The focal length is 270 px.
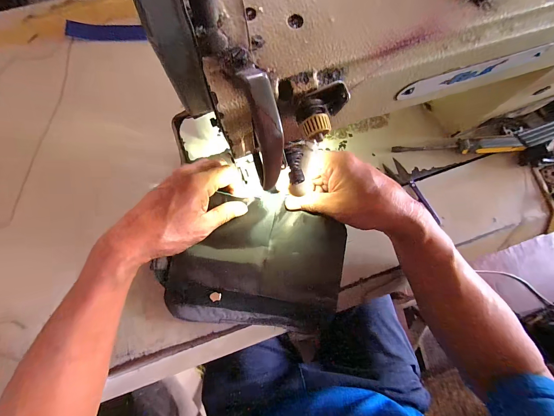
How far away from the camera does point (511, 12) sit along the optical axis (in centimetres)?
14.3

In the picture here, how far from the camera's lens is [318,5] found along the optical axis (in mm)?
135

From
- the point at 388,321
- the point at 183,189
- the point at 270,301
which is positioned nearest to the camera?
the point at 183,189

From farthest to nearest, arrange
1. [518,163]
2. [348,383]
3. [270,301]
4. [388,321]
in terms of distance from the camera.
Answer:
1. [388,321]
2. [348,383]
3. [518,163]
4. [270,301]

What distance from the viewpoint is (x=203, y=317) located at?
1.007ft

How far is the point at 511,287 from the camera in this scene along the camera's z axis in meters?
1.123

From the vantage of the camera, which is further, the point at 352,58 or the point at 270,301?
the point at 270,301

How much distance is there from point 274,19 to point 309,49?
2.3 cm

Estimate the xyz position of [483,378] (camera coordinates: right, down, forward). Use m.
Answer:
(0.215, 0.176, 0.281)

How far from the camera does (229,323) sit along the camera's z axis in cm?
31.4

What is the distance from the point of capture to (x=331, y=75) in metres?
0.138

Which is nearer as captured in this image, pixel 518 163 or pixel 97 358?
pixel 97 358

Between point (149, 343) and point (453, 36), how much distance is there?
0.382m

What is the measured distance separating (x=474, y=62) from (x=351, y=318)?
439 mm

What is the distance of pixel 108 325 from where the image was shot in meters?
0.247

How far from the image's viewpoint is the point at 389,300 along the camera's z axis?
0.516 m

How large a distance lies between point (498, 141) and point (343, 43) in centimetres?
34.1

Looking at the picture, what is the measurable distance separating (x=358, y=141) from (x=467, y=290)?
0.209 metres

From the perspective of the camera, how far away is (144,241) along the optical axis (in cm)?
22.9

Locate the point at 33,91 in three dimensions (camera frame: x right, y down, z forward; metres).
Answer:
(-0.307, -0.147, 0.341)

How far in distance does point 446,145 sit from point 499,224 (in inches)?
4.80

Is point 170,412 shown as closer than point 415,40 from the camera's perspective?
No

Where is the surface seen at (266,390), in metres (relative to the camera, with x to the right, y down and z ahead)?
(-0.017, 0.309, 0.458)
